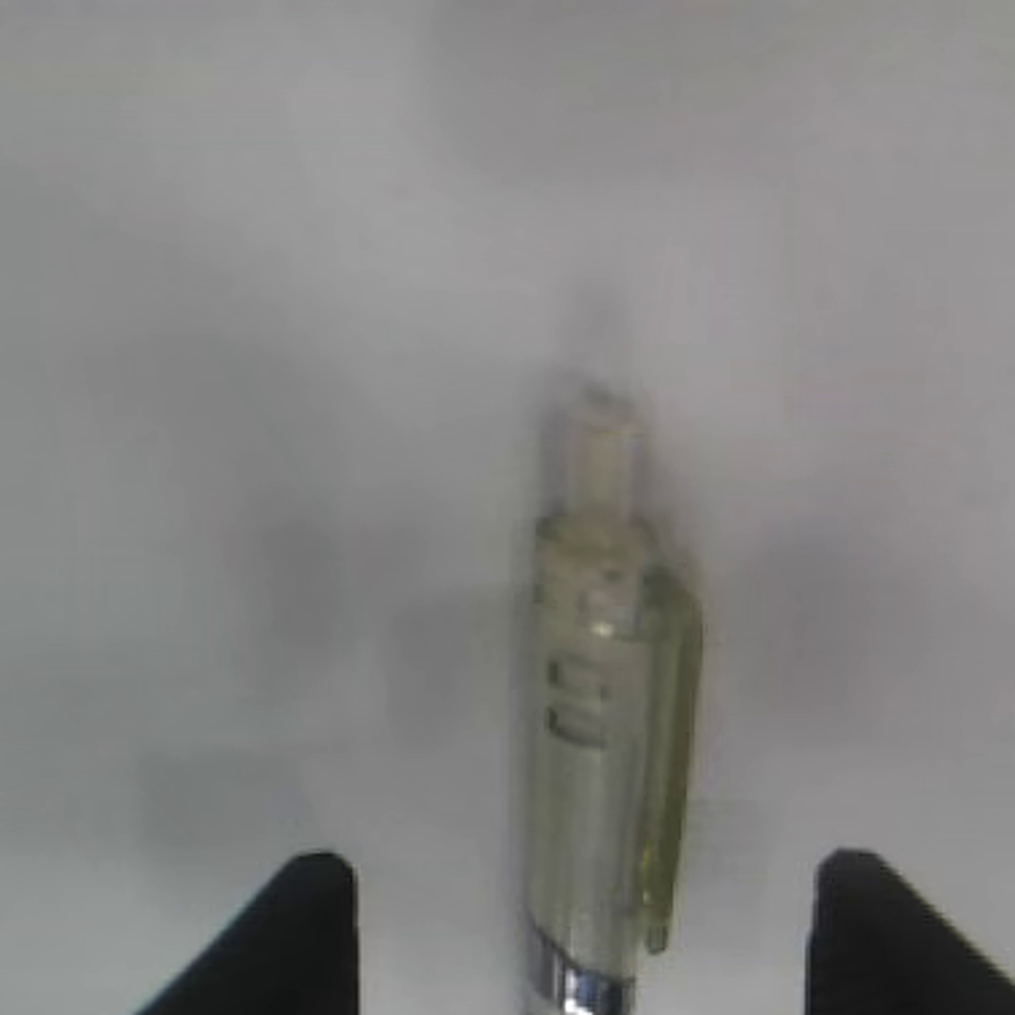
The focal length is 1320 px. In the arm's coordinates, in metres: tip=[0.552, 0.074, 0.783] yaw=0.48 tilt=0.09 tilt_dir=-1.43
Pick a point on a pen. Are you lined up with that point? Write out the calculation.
Pen: at (599, 892)
Spot straight below the gripper: (584, 894)
Gap right in the image ≈ 0.001 m
Gap up in the image ≈ 0.000 m
Image right, in the arm's axes = (cos(yaw), sin(yaw)) = (cos(0.48), sin(0.48)) = (0.887, 0.462)
Image up, in the arm's axes = (-sin(yaw), cos(yaw)) = (-0.462, 0.887)
Move = gap right × image right + gap up × image up = 0.001 × (0.887, 0.462) + 0.000 × (-0.462, 0.887) = (0.001, 0.000) m
Goal = tip + move = (0.552, 0.074) + (0.001, 0.000) = (0.553, 0.074) m
Distance to move = √(0.001² + 0.000²) = 0.001 m
Lined up (within 0.02 m)? 0.001 < 0.02, so yes
